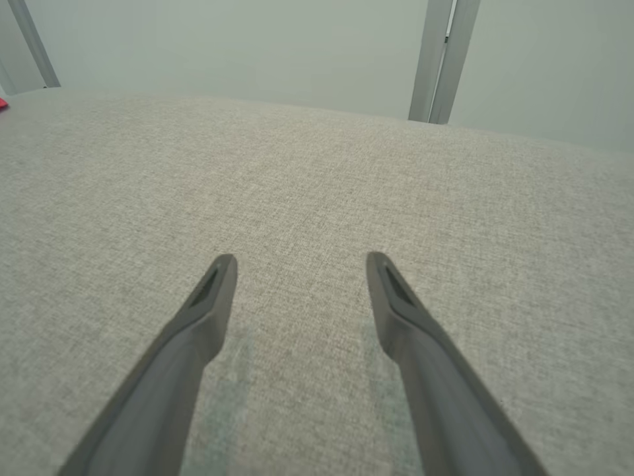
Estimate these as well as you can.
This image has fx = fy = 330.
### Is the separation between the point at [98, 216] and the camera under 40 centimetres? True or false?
true

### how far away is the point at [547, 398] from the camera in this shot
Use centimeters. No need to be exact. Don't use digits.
eleven centimetres

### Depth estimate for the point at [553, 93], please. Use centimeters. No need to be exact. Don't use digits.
fifty-two centimetres

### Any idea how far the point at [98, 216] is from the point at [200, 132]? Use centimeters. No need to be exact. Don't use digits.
twelve centimetres

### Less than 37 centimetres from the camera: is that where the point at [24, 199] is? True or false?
true

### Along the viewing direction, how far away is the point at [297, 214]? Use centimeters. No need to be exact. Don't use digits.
eighteen centimetres

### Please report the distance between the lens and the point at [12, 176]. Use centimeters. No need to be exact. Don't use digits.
twenty-one centimetres

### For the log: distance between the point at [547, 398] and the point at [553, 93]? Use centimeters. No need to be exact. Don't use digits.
fifty-seven centimetres

